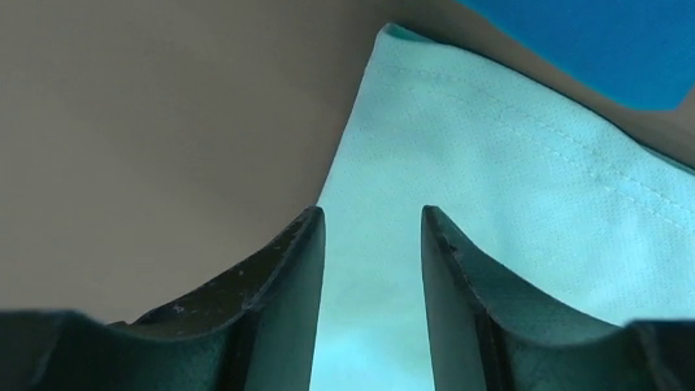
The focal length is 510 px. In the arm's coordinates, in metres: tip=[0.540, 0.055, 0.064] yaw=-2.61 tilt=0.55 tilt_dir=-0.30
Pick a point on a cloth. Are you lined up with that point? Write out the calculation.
Cloth: at (622, 233)
Going straight down, the gripper lands at: (412, 160)
Gap right in the picture ≈ 0.071 m
Gap up in the picture ≈ -0.013 m
Picture right, in the arm's axes = (cos(yaw), sin(yaw)) = (cos(-2.61), sin(-2.61)) = (-0.862, -0.507)
Picture up, in the arm's axes = (-sin(yaw), cos(yaw)) = (0.507, -0.862)
Move = gap right · picture right + gap up · picture up = 0.071 · (-0.862, -0.507) + (-0.013) · (0.507, -0.862) = (-0.068, -0.025) m
New position = tip + move = (0.540, 0.055) + (-0.068, -0.025) = (0.472, 0.030) m
Length of the move = √((-0.068)² + (-0.025)²) = 0.072 m
Lined up (within 0.02 m)? 0.072 ≥ 0.02, so no
